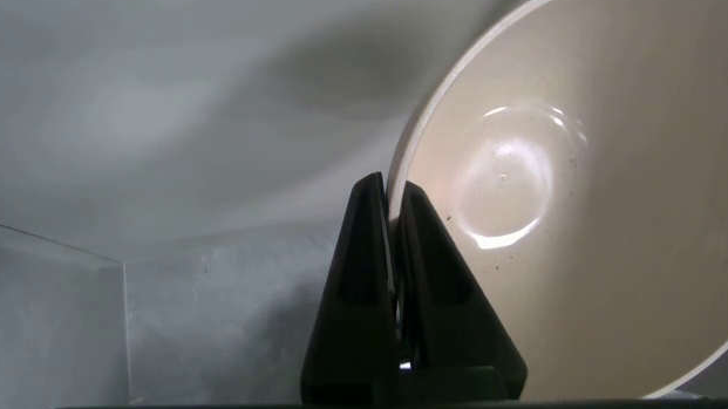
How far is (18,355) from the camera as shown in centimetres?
35.9

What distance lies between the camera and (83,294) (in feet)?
1.637

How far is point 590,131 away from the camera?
160 millimetres

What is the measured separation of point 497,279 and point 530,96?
8.0 centimetres

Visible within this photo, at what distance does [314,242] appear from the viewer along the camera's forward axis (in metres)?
0.735

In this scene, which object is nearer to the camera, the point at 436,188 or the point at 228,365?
the point at 436,188

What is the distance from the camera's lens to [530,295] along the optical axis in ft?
0.563

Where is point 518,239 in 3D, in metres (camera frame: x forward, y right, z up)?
(0.176, 0.071, -0.016)

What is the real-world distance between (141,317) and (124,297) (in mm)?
43

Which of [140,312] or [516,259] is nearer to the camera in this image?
[516,259]

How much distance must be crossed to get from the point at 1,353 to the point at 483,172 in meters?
0.443

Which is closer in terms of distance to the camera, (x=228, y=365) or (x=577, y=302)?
(x=577, y=302)

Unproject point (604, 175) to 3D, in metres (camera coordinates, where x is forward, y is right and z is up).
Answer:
(0.166, 0.105, 0.013)

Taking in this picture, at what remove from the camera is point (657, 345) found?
145 millimetres

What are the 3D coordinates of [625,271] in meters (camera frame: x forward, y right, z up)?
(0.162, 0.112, -0.029)

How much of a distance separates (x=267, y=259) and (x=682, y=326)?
0.638 metres

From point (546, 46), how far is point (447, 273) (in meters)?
0.096

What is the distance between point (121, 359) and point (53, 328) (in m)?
0.200

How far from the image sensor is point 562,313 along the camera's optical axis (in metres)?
0.167

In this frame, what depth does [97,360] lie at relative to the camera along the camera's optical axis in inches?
20.37

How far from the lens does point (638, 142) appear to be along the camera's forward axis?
0.513ft
